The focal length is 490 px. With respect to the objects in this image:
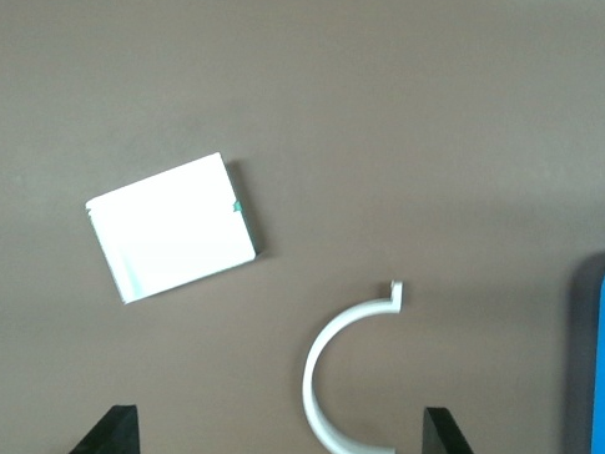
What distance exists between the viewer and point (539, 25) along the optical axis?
0.441 meters

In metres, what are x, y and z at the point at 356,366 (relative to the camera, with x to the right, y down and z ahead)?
(0.053, 0.137, 0.470)

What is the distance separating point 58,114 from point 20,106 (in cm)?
3.8

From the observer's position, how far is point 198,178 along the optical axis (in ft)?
1.413

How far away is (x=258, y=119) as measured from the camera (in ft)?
1.518

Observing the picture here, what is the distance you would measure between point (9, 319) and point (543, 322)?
1.748 feet

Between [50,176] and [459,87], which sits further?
[50,176]

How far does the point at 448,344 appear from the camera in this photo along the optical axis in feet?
1.518

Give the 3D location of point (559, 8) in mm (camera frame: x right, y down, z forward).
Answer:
(232, -197, 439)

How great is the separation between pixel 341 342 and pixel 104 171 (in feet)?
0.936

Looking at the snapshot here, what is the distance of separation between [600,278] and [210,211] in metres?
0.371

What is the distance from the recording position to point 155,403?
487mm

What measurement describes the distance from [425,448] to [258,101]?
0.376 metres

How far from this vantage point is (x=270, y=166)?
0.465 m

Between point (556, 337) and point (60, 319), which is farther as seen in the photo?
point (60, 319)

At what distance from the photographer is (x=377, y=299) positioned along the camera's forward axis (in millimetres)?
465

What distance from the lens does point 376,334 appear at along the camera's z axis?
1.532 feet

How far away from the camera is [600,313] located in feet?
1.378

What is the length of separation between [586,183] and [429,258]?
160 mm

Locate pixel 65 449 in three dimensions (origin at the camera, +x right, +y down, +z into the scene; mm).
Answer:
(-249, 234, 497)
